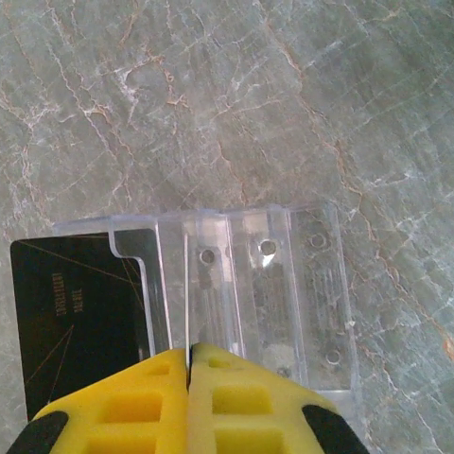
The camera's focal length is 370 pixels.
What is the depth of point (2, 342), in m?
0.257
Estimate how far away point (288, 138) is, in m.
0.203
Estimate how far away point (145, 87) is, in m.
0.228
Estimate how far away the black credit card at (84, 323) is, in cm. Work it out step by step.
Actual span ~ 4.4 cm
Endpoints: (19, 330), (145, 317)
Span in the image = sqrt((145 - 19)**2 + (330 - 317)**2) = 127 px
Depth = focal length * actual span / span in the image = 370 * 4.4 / 127 = 12.8 cm
